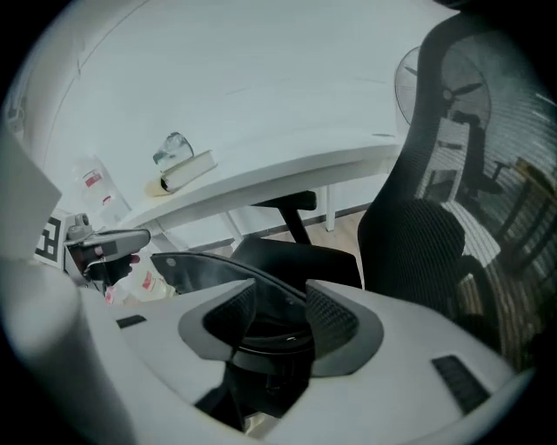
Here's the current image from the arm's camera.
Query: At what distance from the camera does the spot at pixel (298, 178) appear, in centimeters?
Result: Roughly 24.5 centimeters.
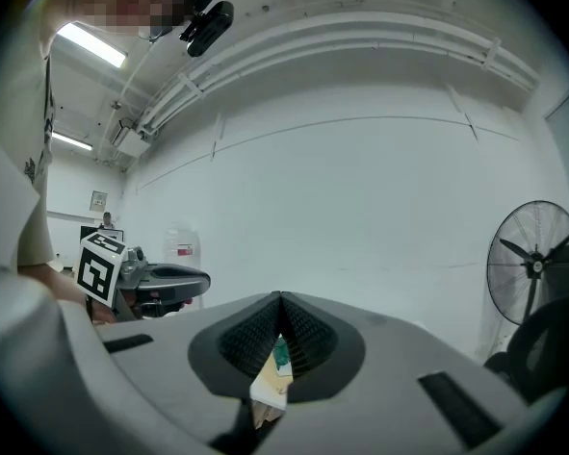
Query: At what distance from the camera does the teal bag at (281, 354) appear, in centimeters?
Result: Roughly 41.4 centimeters.
